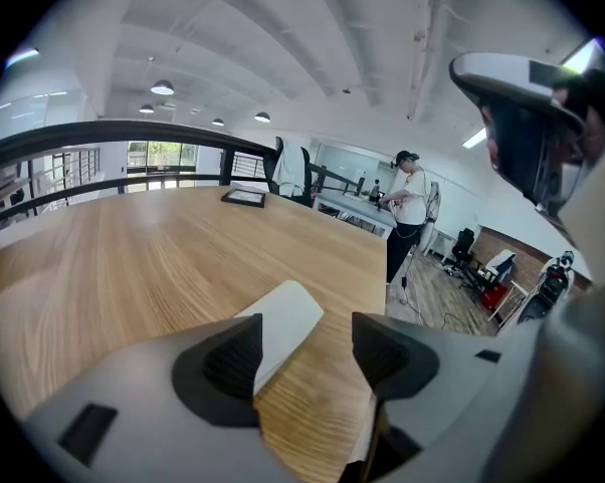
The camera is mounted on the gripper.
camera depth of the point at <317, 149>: 5.2 metres.
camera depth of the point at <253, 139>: 5.6 metres.
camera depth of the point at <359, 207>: 1.4 metres.
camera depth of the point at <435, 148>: 2.9 metres.
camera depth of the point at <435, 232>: 3.0 metres.
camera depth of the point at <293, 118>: 4.5 metres.
